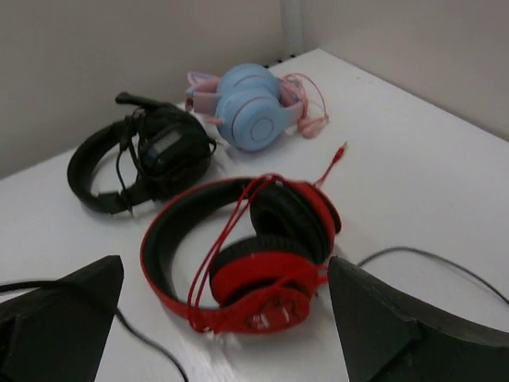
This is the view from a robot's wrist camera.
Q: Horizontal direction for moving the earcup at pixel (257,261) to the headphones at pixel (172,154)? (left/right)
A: left
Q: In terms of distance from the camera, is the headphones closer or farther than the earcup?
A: farther
